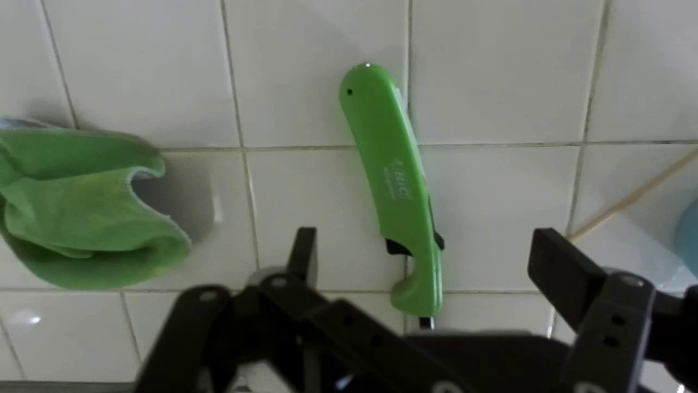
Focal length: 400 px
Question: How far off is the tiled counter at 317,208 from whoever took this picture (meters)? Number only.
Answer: 0.285

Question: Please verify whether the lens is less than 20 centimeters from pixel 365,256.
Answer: No.

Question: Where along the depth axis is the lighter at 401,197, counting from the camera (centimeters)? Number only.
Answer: 24.9

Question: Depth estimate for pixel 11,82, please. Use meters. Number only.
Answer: 0.265

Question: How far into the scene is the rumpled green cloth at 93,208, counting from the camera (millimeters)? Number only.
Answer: 237

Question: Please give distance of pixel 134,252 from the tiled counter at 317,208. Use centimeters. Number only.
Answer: 13.3

